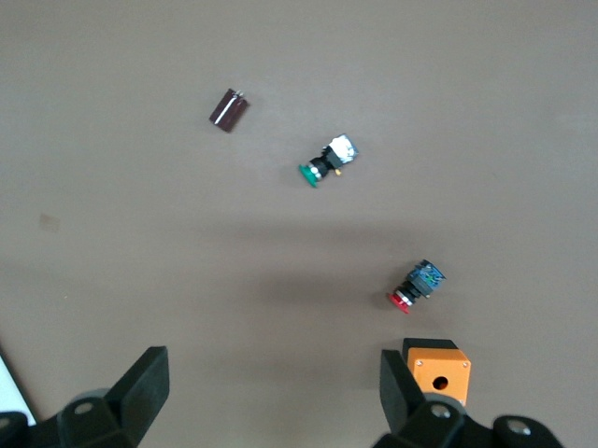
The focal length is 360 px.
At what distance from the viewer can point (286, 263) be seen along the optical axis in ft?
1.76

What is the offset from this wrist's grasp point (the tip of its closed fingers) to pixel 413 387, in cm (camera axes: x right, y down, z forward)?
(4.8, -0.6, -4.6)

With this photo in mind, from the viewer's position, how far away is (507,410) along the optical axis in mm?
570

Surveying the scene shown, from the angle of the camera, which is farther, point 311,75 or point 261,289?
point 261,289

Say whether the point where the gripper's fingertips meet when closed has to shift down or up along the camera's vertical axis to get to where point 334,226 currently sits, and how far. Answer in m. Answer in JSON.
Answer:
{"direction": "up", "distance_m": 0.058}

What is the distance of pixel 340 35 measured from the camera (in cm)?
48.3

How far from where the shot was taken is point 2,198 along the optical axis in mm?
531

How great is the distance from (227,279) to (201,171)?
0.539 feet

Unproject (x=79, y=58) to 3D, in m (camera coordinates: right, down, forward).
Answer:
(-0.307, -0.232, 0.496)

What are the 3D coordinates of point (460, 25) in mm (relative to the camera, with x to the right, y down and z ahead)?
(212, -267, 478)

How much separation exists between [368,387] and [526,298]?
0.908 ft

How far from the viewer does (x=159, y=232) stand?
21.01 inches

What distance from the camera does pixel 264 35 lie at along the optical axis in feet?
1.59

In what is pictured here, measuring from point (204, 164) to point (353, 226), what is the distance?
23.2cm

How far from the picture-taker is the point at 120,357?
569 millimetres

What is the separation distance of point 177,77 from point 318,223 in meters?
0.28

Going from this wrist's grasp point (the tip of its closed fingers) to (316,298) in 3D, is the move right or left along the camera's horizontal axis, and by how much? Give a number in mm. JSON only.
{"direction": "right", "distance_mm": 33}

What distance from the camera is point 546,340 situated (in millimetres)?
549

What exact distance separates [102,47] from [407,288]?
546 mm

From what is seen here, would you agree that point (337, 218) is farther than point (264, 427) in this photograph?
No

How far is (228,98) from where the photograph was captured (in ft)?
1.56

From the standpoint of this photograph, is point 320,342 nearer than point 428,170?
No

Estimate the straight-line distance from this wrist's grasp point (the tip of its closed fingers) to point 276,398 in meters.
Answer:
0.47

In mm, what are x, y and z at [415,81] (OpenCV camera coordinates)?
(155, -197, 491)

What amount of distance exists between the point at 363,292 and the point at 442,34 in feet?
1.23
